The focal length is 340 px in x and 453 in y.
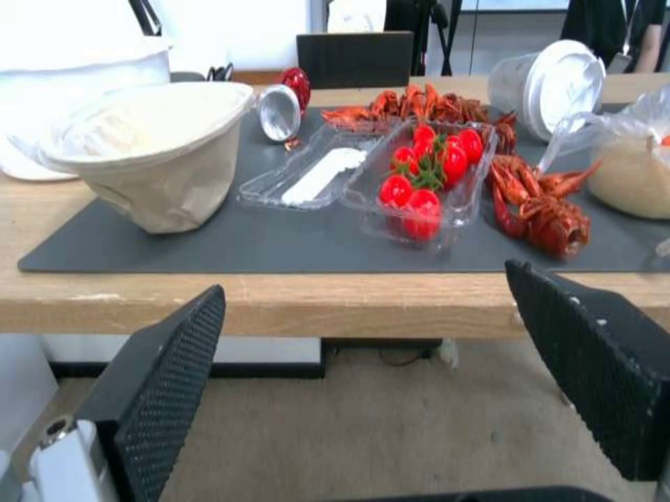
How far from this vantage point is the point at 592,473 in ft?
3.096

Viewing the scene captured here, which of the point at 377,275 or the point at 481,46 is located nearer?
the point at 377,275

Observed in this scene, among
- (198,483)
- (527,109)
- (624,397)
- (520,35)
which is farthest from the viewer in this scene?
(520,35)

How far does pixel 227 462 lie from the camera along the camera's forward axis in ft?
3.252

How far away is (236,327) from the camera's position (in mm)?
235

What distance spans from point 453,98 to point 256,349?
91.5 cm

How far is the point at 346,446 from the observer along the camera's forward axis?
3.320 ft

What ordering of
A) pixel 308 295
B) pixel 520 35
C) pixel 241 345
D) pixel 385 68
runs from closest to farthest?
pixel 308 295 < pixel 385 68 < pixel 241 345 < pixel 520 35

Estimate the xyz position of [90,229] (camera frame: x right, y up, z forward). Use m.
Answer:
(-0.219, 0.016, 0.303)

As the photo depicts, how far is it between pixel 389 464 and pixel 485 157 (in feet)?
2.793

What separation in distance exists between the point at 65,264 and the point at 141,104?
0.146m

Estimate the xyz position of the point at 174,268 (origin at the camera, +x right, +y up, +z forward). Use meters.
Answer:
(-0.121, -0.008, 0.257)

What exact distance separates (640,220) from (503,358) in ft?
3.472

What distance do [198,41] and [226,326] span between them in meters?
0.713

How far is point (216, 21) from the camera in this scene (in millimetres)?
755

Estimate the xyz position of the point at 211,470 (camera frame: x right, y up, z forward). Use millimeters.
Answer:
(-355, -473, 977)

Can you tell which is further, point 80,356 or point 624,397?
point 80,356

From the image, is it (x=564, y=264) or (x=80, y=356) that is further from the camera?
(x=80, y=356)

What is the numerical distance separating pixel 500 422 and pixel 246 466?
0.780 meters

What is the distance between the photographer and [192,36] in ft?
2.528

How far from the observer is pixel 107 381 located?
0.268 feet

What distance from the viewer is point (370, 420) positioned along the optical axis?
3.497 feet

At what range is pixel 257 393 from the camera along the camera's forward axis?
1152 mm
